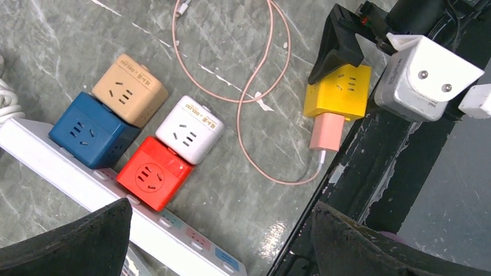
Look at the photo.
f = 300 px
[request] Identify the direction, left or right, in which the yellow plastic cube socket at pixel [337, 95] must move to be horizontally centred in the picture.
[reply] Left
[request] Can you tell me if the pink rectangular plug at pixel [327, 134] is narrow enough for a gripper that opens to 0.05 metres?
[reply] Yes
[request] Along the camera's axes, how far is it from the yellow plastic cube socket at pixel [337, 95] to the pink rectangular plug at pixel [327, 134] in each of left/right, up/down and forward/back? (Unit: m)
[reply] 0.009 metres to the left; 0.043 metres down; 0.008 metres forward
